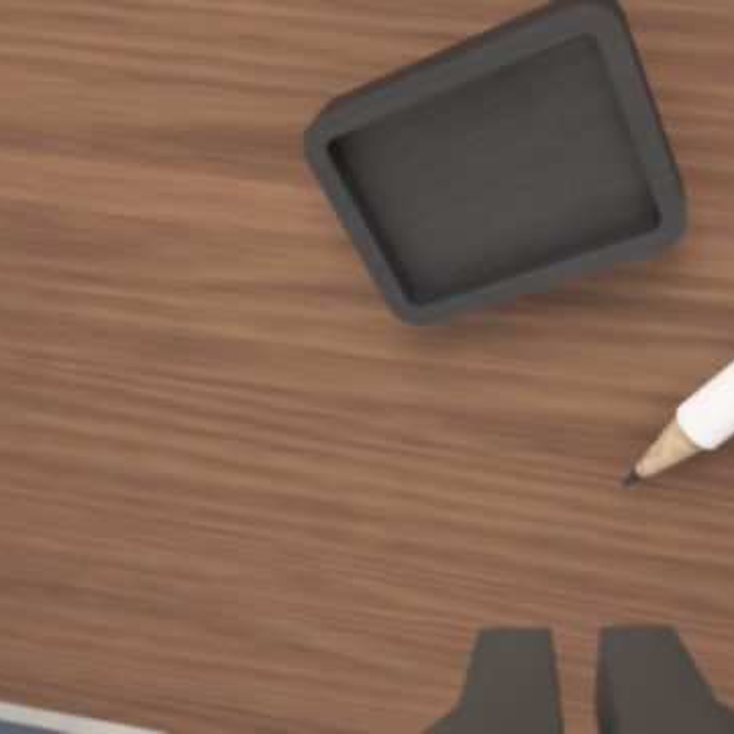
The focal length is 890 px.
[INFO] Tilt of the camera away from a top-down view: 38°
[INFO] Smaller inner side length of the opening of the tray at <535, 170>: 0.05 m
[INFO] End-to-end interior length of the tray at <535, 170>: 0.06 m
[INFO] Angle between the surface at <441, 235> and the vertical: 90°
